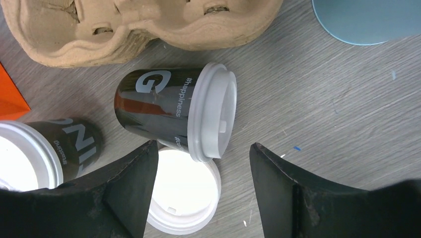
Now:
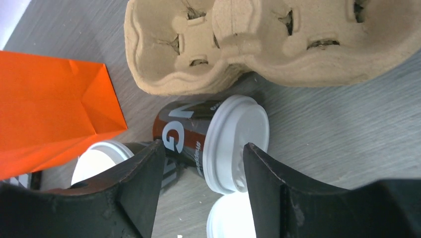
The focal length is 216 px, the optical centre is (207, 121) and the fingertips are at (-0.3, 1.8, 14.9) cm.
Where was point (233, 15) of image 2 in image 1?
out of view
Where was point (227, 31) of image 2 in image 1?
out of view
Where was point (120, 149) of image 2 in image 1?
[24, 131]
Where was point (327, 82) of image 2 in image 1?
[219, 43]
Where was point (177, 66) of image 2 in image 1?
[79, 35]
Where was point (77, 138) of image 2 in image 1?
out of view
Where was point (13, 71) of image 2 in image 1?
out of view
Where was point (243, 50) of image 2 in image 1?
[143, 15]
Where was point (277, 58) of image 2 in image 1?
[178, 23]
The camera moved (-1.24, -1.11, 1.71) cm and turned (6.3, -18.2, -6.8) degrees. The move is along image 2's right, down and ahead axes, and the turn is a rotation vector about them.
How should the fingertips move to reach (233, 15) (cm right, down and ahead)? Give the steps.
Match in image 1: out of view, so can't triangulate
Estimated depth ≈ 15.1 cm
Right of the camera = (x - centre x) * depth / focal length = (233 - 207) * 15.1 / 216 = 1.8 cm
Down from the camera = (y - centre y) * depth / focal length = (15 - 121) * 15.1 / 216 = -7.4 cm
From the fingertips = (right, down, depth) - fingertips = (1.8, -7.4, 15.1) - (-0.3, 1.8, 14.9) = (2.1, -9.2, 0.2) cm
Between the fingers? no
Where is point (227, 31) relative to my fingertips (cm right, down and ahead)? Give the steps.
Match in image 1: out of view, so can't triangulate
Estimated depth ≈ 15.4 cm
Right of the camera = (x - centre x) * depth / focal length = (227 - 207) * 15.4 / 216 = 1.4 cm
Down from the camera = (y - centre y) * depth / focal length = (31 - 121) * 15.4 / 216 = -6.4 cm
From the fingertips = (right, down, depth) - fingertips = (1.4, -6.4, 15.4) - (-0.3, 1.8, 14.9) = (1.7, -8.2, 0.5) cm
Between the fingers? no
